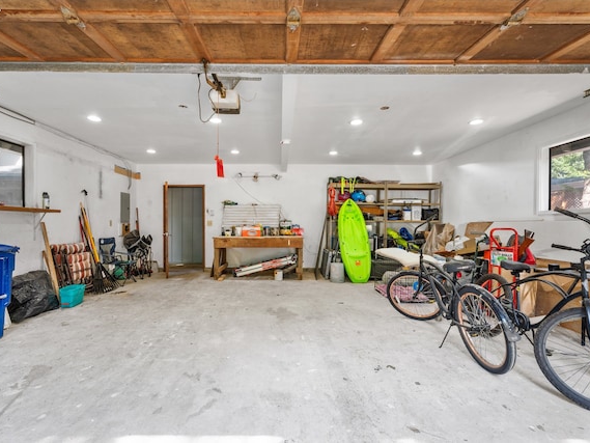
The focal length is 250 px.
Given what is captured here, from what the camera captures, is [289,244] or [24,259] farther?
[289,244]

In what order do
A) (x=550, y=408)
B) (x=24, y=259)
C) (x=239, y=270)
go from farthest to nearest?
(x=239, y=270), (x=24, y=259), (x=550, y=408)

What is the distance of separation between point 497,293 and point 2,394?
14.6 feet

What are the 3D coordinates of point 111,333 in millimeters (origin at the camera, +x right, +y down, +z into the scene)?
(-1989, 1211, 2627)

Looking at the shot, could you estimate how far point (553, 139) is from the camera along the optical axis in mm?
3443

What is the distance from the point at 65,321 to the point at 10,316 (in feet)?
2.05

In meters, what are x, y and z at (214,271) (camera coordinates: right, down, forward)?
(-1.74, 1.06, 5.28)

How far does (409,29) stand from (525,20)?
56 cm

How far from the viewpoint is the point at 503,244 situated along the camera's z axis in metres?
3.98

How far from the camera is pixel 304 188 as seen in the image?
20.3 feet

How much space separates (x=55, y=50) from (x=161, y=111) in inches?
68.2

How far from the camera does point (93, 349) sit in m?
2.30

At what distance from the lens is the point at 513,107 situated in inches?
122

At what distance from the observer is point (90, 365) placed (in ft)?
6.67

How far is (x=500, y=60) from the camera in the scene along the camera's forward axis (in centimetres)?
168

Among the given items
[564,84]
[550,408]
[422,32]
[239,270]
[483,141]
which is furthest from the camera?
[239,270]

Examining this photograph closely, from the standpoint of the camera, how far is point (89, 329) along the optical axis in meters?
2.72

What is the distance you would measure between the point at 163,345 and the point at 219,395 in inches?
39.3

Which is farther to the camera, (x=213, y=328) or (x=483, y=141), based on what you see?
(x=483, y=141)

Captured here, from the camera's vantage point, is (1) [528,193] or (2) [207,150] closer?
(1) [528,193]

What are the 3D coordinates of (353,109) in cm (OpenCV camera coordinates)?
(70, -137, 311)

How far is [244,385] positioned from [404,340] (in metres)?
1.66

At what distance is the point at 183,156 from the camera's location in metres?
5.33
